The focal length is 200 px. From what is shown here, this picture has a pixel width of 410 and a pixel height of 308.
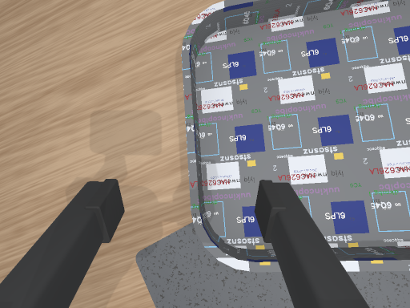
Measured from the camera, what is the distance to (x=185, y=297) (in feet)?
0.657

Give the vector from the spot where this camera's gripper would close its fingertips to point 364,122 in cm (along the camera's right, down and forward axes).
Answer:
(16.3, -5.3, 8.8)

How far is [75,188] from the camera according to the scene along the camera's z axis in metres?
0.234

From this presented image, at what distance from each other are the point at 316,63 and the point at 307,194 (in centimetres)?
13.6

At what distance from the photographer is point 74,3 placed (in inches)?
10.59

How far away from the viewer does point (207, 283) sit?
19.9 centimetres

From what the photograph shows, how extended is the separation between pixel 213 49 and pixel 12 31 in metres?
0.290

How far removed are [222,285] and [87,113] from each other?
24.6 cm

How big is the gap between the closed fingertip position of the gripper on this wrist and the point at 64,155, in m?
0.214

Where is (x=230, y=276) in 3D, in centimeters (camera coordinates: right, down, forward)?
(2.5, 12.1, 19.6)

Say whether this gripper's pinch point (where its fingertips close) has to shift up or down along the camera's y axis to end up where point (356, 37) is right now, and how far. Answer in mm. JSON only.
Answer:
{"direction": "up", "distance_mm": 141}

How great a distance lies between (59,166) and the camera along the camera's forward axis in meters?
0.241

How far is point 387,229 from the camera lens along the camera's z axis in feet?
0.587

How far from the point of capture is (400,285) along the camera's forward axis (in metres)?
0.175

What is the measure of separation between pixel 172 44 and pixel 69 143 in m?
0.174

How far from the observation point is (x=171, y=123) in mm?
226

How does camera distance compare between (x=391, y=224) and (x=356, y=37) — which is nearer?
(x=391, y=224)

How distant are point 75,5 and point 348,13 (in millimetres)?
334

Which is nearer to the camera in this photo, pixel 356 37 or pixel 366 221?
pixel 366 221

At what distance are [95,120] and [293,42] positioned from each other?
242 millimetres

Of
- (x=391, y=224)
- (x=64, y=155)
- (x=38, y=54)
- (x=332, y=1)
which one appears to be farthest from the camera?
(x=38, y=54)

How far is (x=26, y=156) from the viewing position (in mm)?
250

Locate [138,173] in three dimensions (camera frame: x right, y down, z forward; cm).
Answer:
(-7.6, 2.1, 22.5)

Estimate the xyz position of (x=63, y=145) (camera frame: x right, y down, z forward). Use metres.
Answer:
(-0.174, -0.010, 0.244)

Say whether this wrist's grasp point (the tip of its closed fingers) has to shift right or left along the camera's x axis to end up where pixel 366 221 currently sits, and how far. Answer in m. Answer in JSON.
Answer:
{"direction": "right", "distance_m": 0.156}

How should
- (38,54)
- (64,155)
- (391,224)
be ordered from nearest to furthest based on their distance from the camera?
(391,224) < (64,155) < (38,54)
